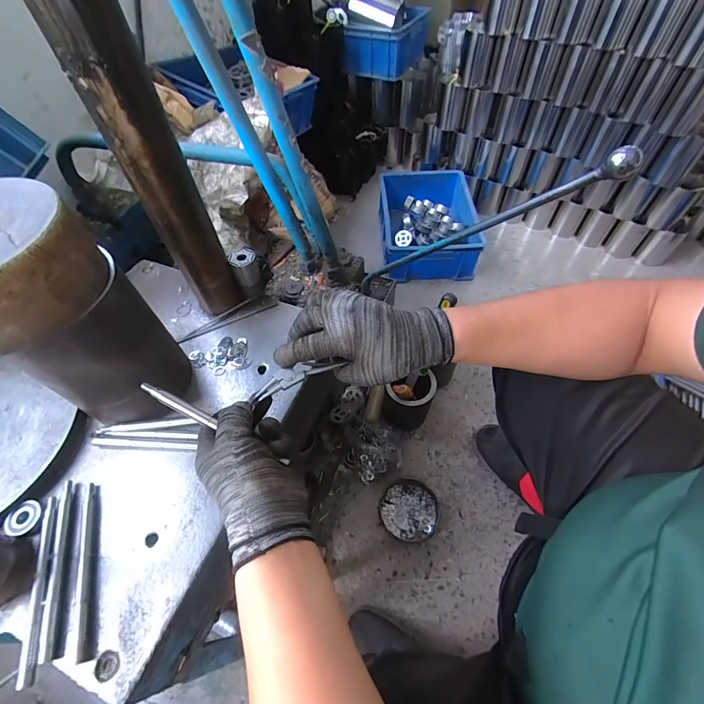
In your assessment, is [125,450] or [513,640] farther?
[125,450]

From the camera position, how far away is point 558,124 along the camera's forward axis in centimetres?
106.0

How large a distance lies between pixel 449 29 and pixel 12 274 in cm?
173.0

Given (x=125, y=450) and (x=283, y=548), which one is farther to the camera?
(x=125, y=450)

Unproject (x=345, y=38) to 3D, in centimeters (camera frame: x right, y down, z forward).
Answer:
(-2.2, -107.9, 124.9)

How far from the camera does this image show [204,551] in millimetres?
376

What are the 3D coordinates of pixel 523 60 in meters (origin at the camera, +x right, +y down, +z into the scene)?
(0.477, -0.809, 1.008)

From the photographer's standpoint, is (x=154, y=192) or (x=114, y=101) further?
(x=154, y=192)

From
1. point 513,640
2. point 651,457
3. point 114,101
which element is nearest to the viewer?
point 114,101

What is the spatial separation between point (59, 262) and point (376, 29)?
1.457 meters

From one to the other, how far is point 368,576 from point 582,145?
1.276m

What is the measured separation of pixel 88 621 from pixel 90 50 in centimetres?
50.1

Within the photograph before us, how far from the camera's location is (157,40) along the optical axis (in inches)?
37.06

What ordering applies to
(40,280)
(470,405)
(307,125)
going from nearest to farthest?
(40,280)
(470,405)
(307,125)

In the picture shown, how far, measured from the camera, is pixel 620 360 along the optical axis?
38.4cm

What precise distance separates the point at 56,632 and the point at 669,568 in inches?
20.44

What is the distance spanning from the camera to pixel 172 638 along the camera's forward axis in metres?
0.360

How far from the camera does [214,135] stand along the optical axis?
2.325ft

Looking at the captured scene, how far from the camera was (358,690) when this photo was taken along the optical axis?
24.5cm

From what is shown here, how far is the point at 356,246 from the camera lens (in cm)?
136.2

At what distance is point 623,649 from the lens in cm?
25.5

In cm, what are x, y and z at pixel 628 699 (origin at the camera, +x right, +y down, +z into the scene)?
(17.9, 22.5, 23.5)

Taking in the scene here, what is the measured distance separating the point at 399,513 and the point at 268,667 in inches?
23.18
